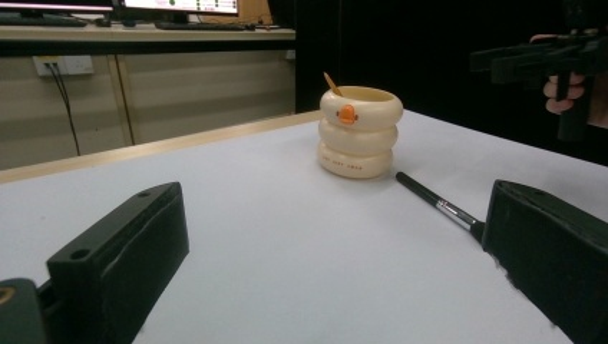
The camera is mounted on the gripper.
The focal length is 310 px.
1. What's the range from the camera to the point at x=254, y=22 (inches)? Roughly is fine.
80 inches.
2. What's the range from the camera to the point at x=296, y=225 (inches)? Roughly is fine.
12 inches.
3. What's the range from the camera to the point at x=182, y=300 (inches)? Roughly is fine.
9 inches.
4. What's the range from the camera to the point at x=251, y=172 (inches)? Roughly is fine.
15 inches.
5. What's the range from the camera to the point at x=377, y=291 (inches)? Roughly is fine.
9 inches.
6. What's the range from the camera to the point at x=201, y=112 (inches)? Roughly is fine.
63 inches.
